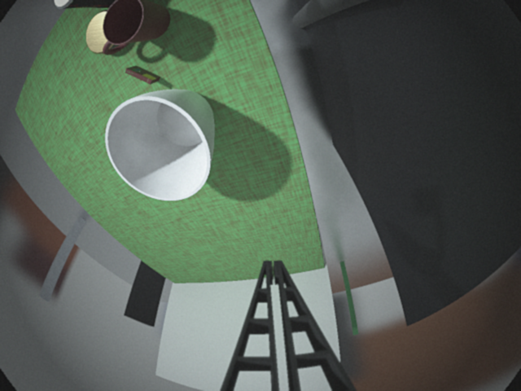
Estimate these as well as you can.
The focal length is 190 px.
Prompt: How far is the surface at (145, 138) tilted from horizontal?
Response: 78 deg.

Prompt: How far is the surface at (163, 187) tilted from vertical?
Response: 6 deg.

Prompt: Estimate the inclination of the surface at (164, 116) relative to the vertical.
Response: 90 deg.

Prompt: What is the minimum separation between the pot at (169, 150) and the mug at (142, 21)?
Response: 8.3 centimeters.

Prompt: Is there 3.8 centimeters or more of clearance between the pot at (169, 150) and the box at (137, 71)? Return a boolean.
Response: False

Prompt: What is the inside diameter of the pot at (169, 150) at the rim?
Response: 15.8 centimeters.

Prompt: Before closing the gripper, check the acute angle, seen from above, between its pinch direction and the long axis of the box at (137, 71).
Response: 35 deg.

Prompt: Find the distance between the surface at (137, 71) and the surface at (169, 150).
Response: 16.6 centimeters.

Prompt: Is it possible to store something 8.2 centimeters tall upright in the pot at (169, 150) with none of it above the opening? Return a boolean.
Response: True

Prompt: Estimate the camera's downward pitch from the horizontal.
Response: 47 deg.

